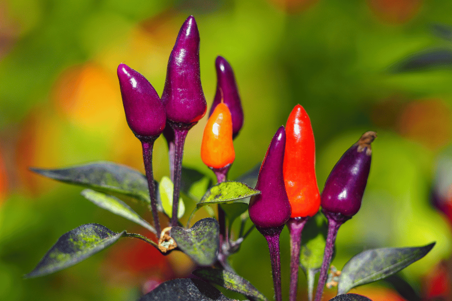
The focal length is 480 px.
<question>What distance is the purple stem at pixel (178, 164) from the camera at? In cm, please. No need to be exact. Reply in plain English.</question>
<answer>Seen from the camera, the purple stem at pixel (178, 164) lies at a depth of 12 centimeters.</answer>
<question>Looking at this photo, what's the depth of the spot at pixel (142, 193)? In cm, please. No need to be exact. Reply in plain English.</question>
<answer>From the look of it, the spot at pixel (142, 193) is 13 centimeters from the camera.</answer>
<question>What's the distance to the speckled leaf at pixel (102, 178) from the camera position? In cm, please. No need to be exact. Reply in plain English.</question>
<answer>From the lens, the speckled leaf at pixel (102, 178) is about 12 centimeters away.</answer>
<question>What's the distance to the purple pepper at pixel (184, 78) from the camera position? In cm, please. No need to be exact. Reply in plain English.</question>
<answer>From where the picture was taken, the purple pepper at pixel (184, 78) is about 11 centimeters away.</answer>
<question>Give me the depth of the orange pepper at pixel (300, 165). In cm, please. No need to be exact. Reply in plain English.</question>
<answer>Seen from the camera, the orange pepper at pixel (300, 165) lies at a depth of 10 centimeters.</answer>
